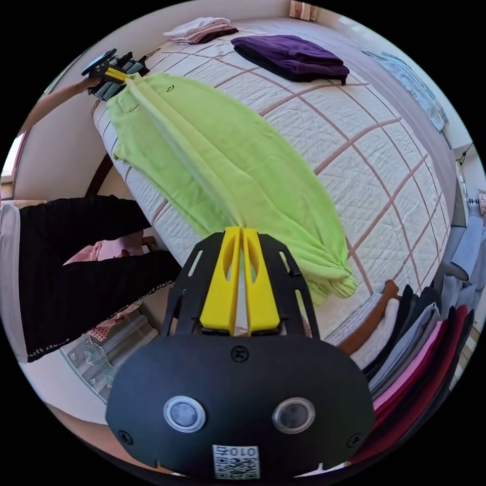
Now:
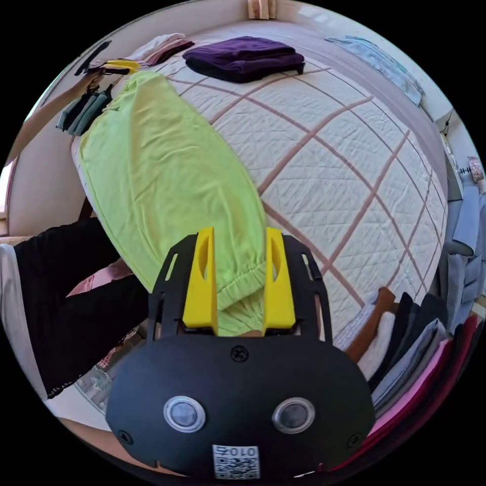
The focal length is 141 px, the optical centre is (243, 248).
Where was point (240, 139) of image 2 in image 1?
[293, 132]
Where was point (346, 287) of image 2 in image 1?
[362, 273]
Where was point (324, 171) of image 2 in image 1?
[357, 175]
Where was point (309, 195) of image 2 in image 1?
[344, 192]
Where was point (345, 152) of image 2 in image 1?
[374, 163]
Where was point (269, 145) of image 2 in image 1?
[317, 143]
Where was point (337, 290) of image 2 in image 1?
[355, 275]
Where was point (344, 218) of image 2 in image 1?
[367, 216]
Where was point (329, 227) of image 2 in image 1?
[356, 221]
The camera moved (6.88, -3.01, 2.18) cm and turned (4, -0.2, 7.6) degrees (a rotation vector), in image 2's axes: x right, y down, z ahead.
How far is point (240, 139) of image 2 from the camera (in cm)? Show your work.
Same point in image 1: (293, 132)
Lens distortion: too large to triangulate
Estimated depth ≈ 18.9 cm
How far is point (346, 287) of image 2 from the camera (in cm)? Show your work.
Same point in image 1: (362, 273)
Lens distortion: too large to triangulate
Estimated depth ≈ 18.8 cm
